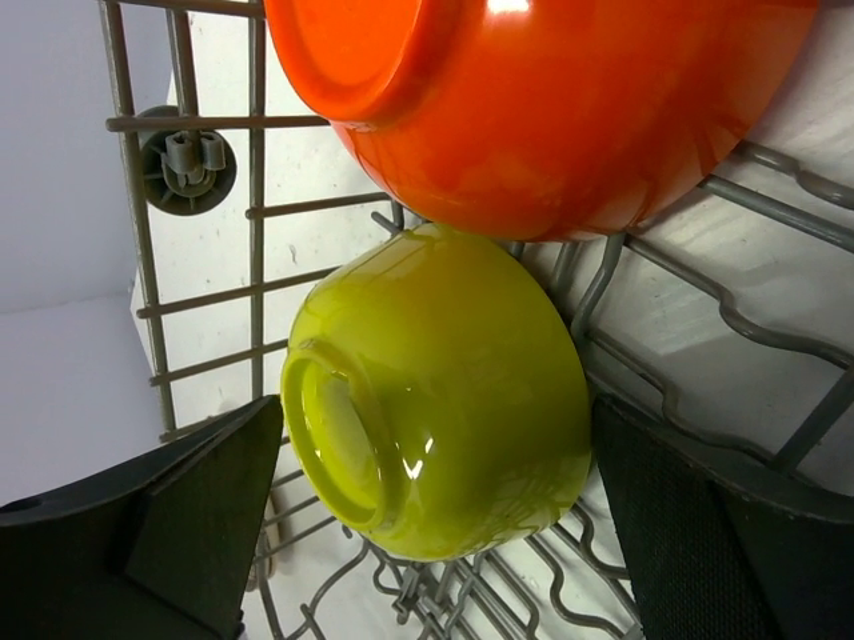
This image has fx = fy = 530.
Relative to the end effector, the orange bowl seen at <511, 119> falls on the right.
The horizontal offset in the image from the tool tip to the dish rack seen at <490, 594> is 2.3 centimetres right.
The Euclidean distance from the gripper fingertips to the glossy yellow-green bowl seen at <434, 390> is 2.0 centimetres.
